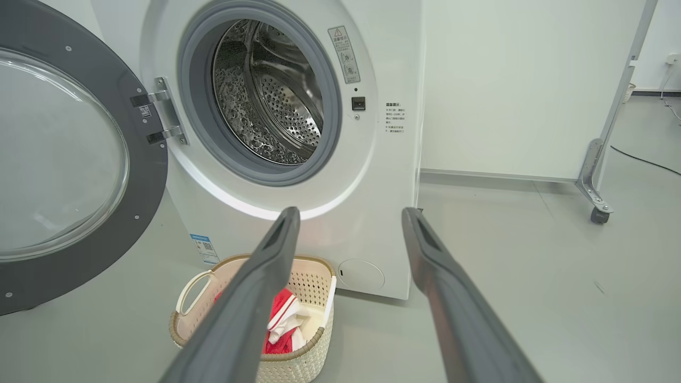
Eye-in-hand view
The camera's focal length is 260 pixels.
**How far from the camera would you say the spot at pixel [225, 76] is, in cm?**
Depth: 70.4 cm.

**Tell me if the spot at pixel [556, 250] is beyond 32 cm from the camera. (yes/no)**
Yes.

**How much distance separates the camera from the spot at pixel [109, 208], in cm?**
Estimated at 43.0 cm.

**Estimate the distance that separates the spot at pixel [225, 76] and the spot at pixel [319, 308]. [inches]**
~25.8 in

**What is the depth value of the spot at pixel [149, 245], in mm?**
It's roughly 884 mm from the lens.

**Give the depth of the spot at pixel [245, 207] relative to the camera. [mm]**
It's roughly 583 mm from the lens.

